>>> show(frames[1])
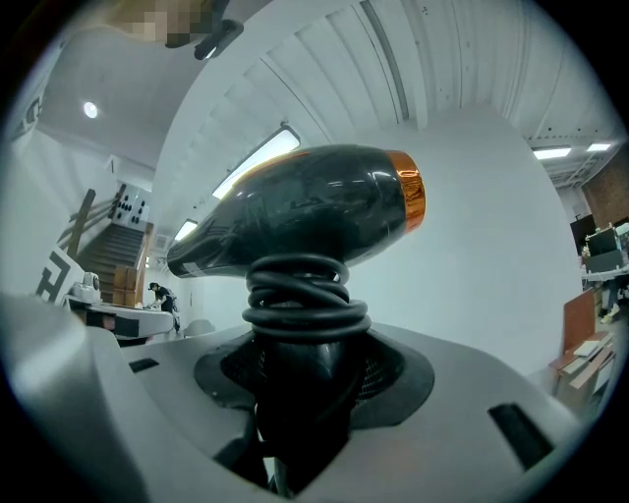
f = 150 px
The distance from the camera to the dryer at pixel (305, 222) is 7.8 cm.
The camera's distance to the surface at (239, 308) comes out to 175.8 cm.
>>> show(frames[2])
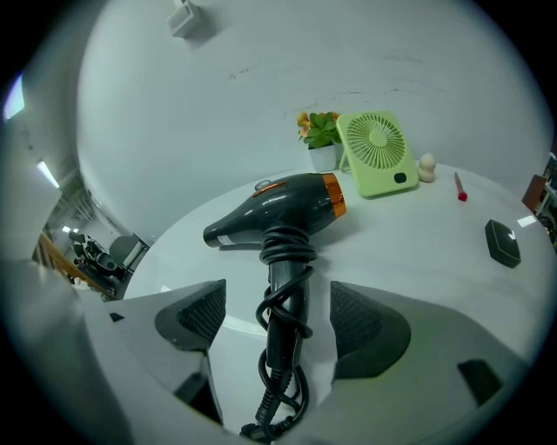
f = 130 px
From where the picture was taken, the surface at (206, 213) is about 39.0 cm away.
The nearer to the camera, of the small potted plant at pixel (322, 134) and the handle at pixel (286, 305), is the handle.
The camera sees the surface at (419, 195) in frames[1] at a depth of 7.9 cm.
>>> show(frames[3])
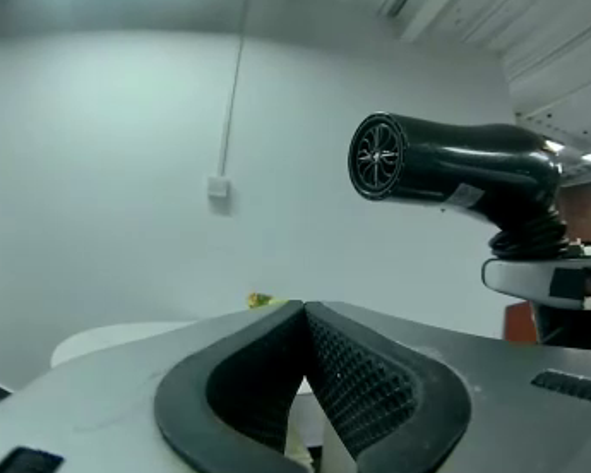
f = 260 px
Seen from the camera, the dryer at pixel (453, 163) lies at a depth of 12.0 cm.
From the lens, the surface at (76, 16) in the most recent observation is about 87.8 cm away.
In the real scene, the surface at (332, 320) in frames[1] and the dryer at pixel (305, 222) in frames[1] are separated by 5.4 cm, point to point.
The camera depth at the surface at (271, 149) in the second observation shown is 35.7 cm.
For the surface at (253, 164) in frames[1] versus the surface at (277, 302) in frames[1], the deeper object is the surface at (253, 164) in frames[1].
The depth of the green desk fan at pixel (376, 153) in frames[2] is 18.6 cm.
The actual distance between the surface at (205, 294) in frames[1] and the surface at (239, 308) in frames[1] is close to 130.9 cm.
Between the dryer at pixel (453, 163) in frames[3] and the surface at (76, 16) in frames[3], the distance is 197.9 cm.
